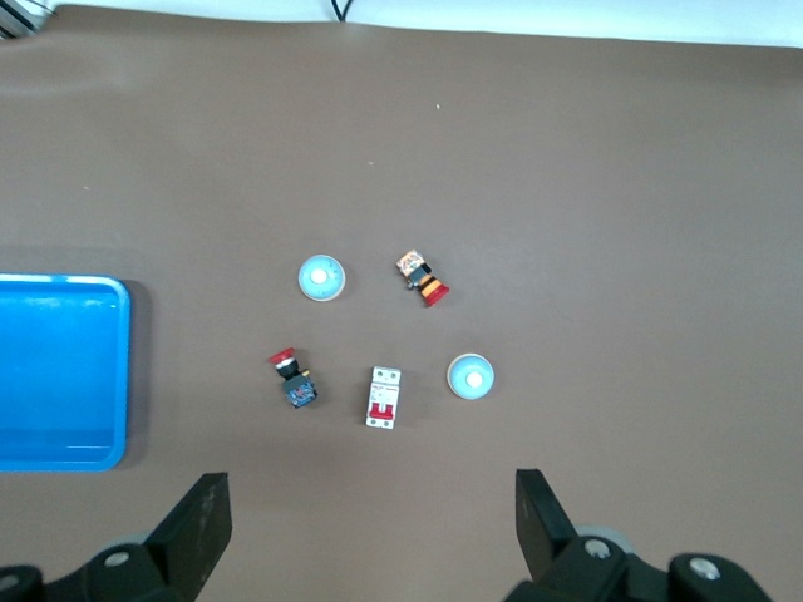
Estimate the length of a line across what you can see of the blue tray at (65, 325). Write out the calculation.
Real size ≈ 26.2 cm
Edge pixels: (65, 275), (65, 470)
Apparent size = 470 - 275 = 195 px
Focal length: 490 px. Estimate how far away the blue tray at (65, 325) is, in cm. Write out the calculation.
Distance from the camera = focal length × real size / apparent size = 490 × 26.2 / 195 = 65.8 cm
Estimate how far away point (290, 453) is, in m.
0.680
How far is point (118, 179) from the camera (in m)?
0.684
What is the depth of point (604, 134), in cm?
70.4
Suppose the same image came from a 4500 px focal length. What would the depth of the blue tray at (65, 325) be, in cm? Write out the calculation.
Distance from the camera = focal length × real size / apparent size = 4500 × 26.2 / 195 = 604.6 cm
